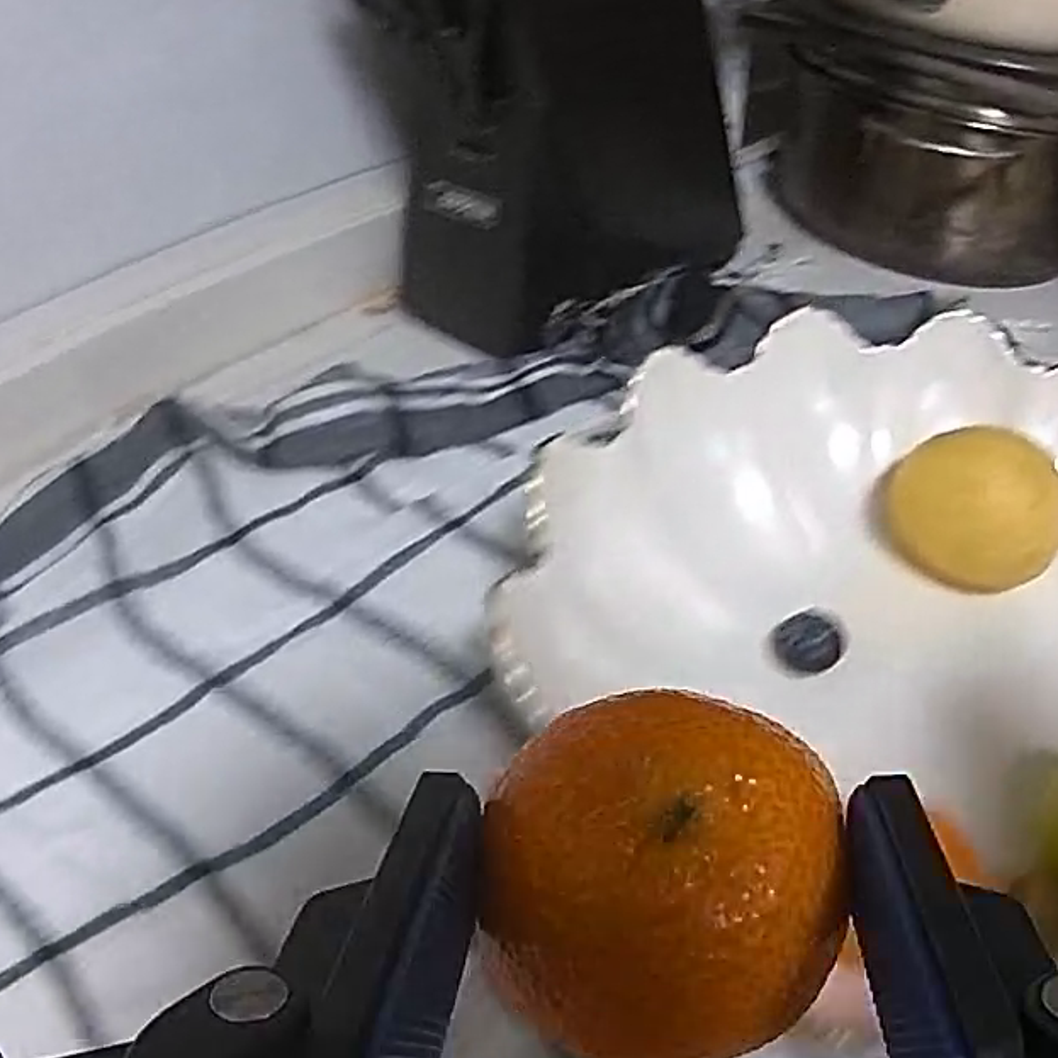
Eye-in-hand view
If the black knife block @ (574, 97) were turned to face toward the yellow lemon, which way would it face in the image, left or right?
right
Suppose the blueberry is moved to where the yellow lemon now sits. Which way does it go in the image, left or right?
right
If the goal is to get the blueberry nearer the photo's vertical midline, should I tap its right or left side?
right
